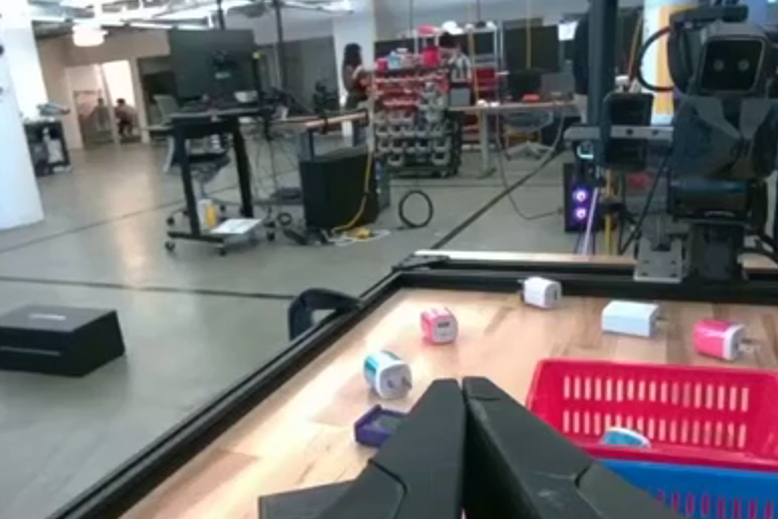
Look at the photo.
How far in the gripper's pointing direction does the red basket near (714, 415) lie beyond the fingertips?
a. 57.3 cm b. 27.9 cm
b
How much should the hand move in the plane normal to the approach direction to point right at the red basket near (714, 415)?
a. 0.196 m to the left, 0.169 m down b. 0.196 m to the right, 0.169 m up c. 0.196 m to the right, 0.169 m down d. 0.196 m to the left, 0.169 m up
c
